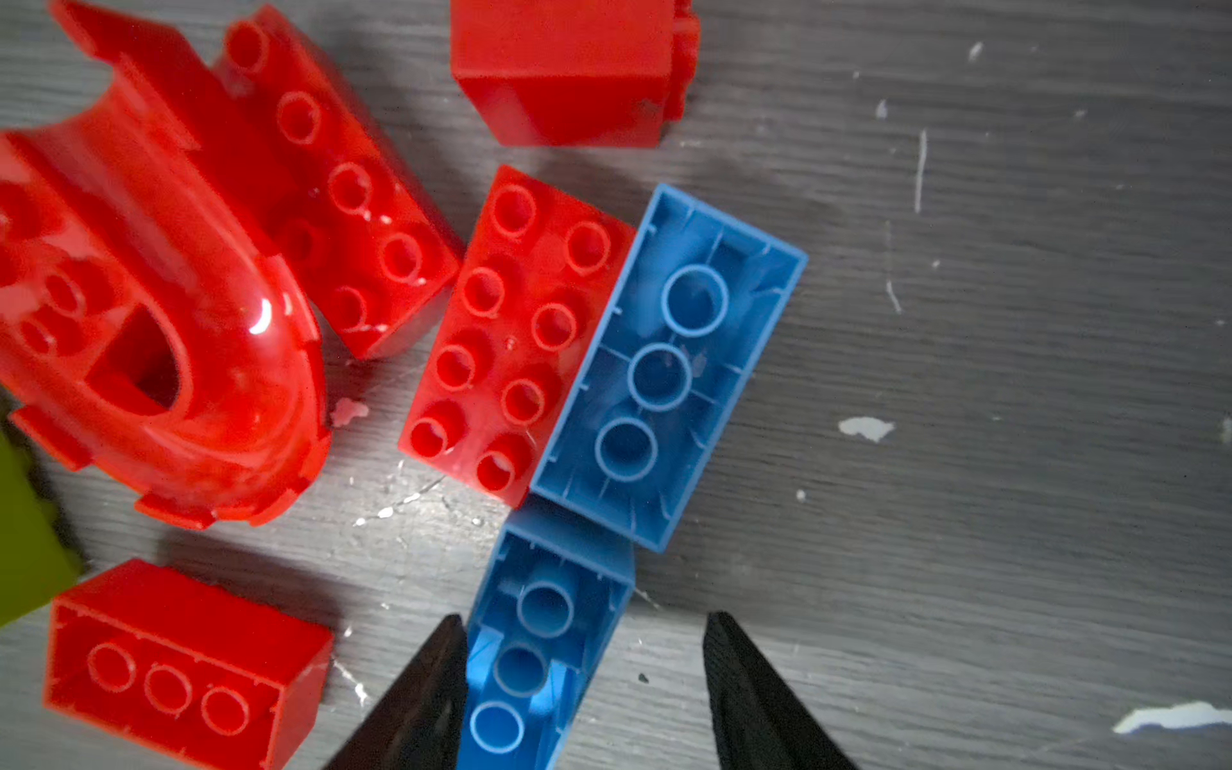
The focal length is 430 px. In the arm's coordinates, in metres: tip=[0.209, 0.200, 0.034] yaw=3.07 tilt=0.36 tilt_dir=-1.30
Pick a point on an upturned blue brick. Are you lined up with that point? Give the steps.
Upturned blue brick: pixel (535, 668)
Going straight down, the gripper lands at: (601, 624)
Gap right in the picture ≈ -0.016 m
Gap up in the picture ≈ -0.013 m
Picture right, in the arm's axes = (cos(yaw), sin(yaw)) = (cos(3.07), sin(3.07)) = (-0.997, 0.072)
Picture up, in the arm's axes = (-sin(yaw), cos(yaw)) = (-0.072, -0.997)
Move = gap right · picture right + gap up · picture up = -0.016 · (-0.997, 0.072) + (-0.013) · (-0.072, -0.997) = (0.017, 0.012) m
Target = tip + move = (0.209, 0.200) + (0.017, 0.012) = (0.226, 0.212) m
Length of the move = √(0.017² + 0.012²) = 0.021 m
Lined up (within 0.02 m)? 0.021 ≥ 0.02, so no
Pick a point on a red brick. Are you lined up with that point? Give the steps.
Red brick: pixel (512, 334)
Going straight down, the gripper lands at: (601, 624)
Gap right in the picture ≈ -0.020 m
Gap up in the picture ≈ 0.061 m
Picture right, in the arm's axes = (cos(yaw), sin(yaw)) = (cos(3.07), sin(3.07)) = (-0.997, 0.072)
Picture up, in the arm's axes = (-sin(yaw), cos(yaw)) = (-0.072, -0.997)
Move = gap right · picture right + gap up · picture up = -0.020 · (-0.997, 0.072) + 0.061 · (-0.072, -0.997) = (0.016, -0.062) m
Target = tip + move = (0.209, 0.200) + (0.016, -0.062) = (0.225, 0.138) m
Length of the move = √(0.016² + (-0.062)²) = 0.064 m
Lined up (within 0.02 m)? 0.064 ≥ 0.02, so no
